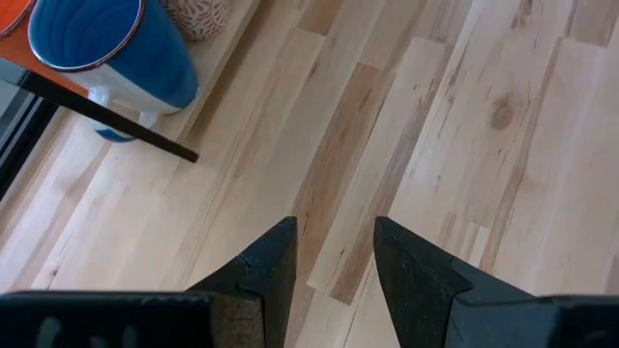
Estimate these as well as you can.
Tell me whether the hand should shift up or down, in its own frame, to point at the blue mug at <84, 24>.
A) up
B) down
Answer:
A
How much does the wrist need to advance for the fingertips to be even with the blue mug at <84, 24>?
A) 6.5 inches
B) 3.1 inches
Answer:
A
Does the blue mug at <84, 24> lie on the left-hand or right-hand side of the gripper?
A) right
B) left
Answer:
B
